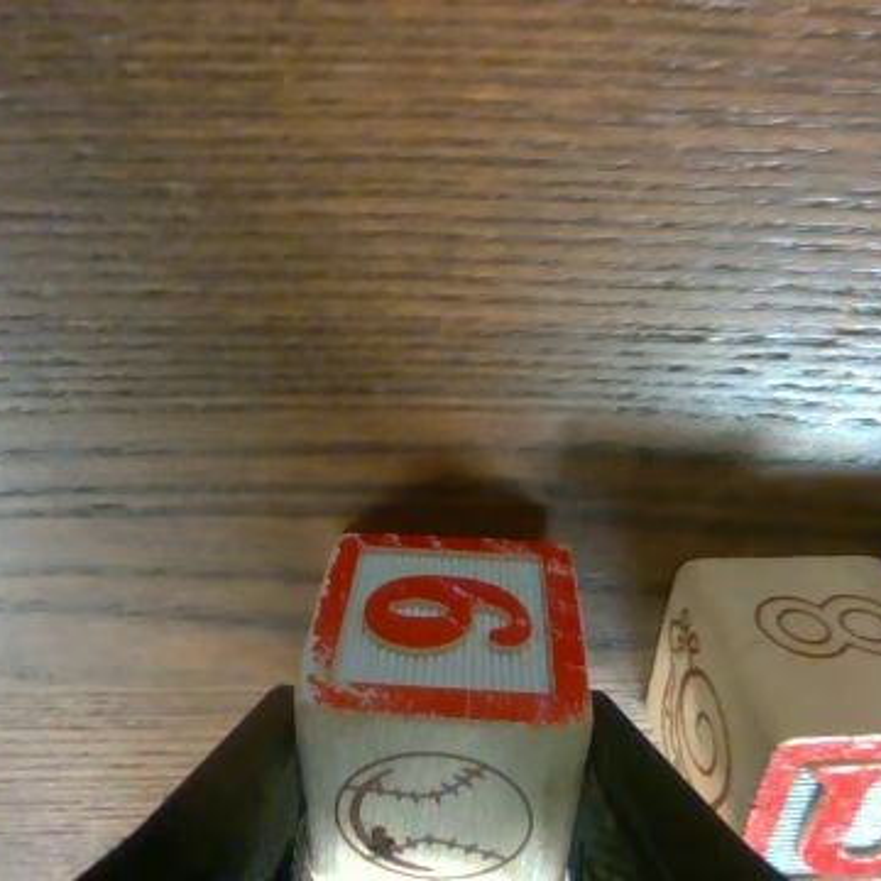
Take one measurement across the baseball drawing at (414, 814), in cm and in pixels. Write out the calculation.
True size ≈ 2.0 cm
Endpoints: (336, 814), (532, 814)
Size in pixels = 532 - 336 = 196 px
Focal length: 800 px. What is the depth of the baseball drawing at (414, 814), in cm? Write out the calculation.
Depth = focal length * true size / size in pixels = 800 * 2.0 / 196 = 8.2 cm
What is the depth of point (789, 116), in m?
0.081
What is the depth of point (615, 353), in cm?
9.3
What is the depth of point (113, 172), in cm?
7.9
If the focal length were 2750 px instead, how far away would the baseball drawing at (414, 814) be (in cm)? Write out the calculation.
Depth = focal length * true size / size in pixels = 2750 * 2.0 / 196 = 28.1 cm
